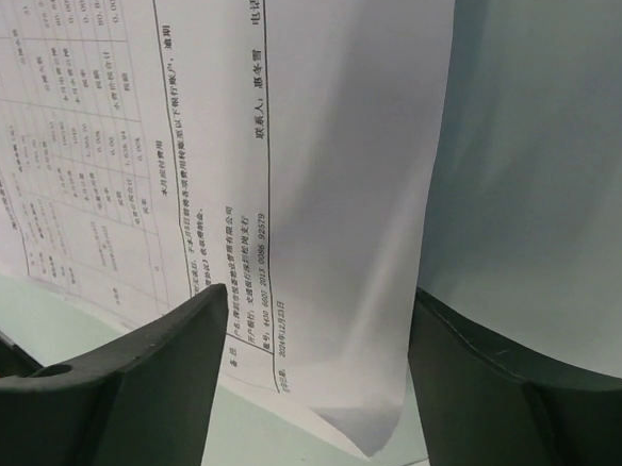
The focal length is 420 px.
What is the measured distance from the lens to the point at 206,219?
0.183 metres

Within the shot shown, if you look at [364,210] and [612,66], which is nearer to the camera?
[612,66]

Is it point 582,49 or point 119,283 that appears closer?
point 582,49

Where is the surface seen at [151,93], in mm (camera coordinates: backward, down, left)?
(-171, -57, 65)

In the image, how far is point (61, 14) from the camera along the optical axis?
180 millimetres

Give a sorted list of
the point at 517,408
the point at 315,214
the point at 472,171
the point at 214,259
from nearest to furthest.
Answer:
1. the point at 517,408
2. the point at 472,171
3. the point at 315,214
4. the point at 214,259

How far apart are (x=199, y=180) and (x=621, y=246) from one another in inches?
5.87

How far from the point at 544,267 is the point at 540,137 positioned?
0.039m

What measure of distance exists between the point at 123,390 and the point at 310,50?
108 mm

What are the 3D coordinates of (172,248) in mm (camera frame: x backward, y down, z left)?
(-204, 8, 68)

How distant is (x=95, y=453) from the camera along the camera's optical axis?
62 mm

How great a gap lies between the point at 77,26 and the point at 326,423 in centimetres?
21.3

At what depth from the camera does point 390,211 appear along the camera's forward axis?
0.139 meters

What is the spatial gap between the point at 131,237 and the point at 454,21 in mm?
181

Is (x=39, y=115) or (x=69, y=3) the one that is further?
(x=39, y=115)

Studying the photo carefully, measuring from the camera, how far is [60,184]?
23.3 centimetres

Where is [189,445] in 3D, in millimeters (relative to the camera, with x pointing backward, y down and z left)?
(-103, 54, 31)

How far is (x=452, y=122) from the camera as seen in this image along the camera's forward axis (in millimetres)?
119

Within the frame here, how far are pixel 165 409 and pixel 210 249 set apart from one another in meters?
0.106

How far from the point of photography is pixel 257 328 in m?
0.192

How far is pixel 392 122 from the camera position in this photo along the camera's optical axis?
0.128m

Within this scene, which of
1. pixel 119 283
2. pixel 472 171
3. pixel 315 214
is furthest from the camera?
pixel 119 283

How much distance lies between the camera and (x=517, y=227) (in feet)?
0.404
